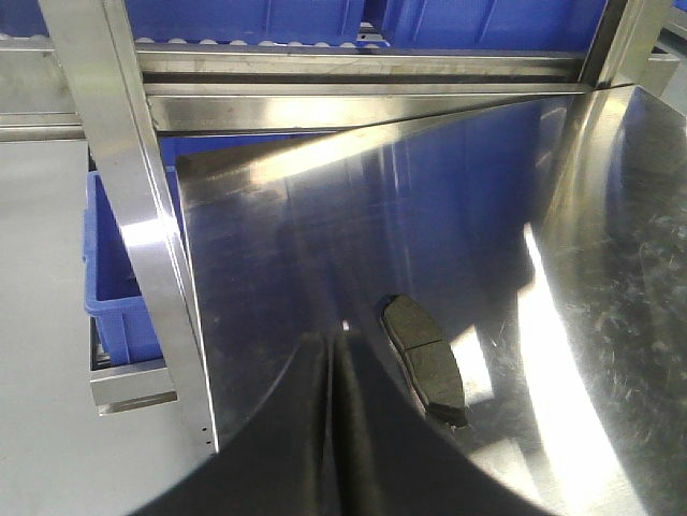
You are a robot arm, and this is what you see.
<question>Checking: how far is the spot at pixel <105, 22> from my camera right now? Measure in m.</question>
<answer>0.458 metres.</answer>
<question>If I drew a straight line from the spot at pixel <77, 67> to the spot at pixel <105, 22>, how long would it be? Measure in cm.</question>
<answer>4.9 centimetres.</answer>
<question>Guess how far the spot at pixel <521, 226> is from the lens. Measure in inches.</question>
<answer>19.9 inches.</answer>
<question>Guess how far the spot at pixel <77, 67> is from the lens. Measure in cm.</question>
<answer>47.4 centimetres.</answer>
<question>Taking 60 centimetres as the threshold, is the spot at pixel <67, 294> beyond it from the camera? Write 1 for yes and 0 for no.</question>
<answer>1</answer>
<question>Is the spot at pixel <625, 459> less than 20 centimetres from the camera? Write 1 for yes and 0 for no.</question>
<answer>0</answer>
